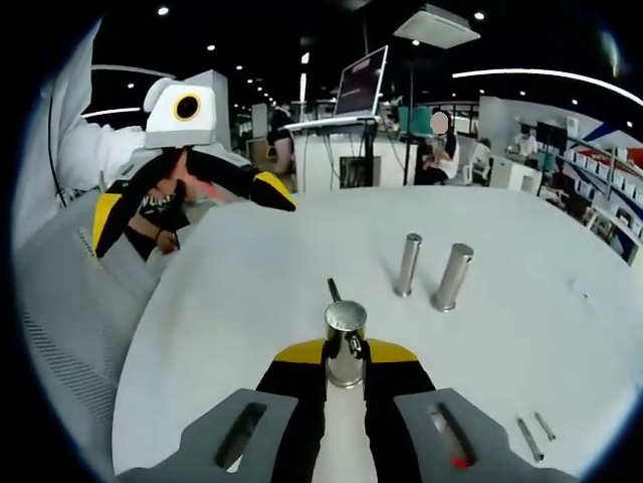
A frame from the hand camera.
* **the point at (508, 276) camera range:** 206 mm
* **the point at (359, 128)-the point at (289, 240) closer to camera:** the point at (289, 240)
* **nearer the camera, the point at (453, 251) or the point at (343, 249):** the point at (453, 251)
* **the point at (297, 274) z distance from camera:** 228 mm
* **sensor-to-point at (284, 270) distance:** 234 mm
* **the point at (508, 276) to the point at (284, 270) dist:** 281 mm
